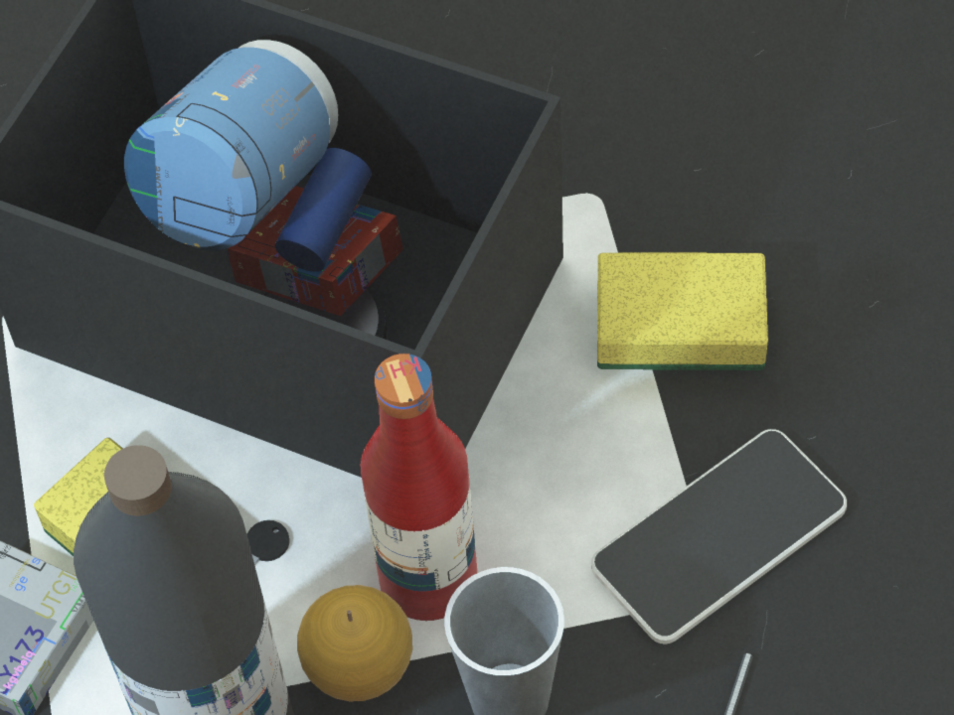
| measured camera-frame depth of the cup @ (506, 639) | 1.41 metres |
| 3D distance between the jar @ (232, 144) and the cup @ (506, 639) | 0.33 metres |
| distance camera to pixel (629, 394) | 1.53 metres |
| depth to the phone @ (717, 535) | 1.47 metres |
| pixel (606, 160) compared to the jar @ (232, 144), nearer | the jar @ (232, 144) |
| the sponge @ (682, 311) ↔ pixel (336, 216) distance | 0.23 metres |
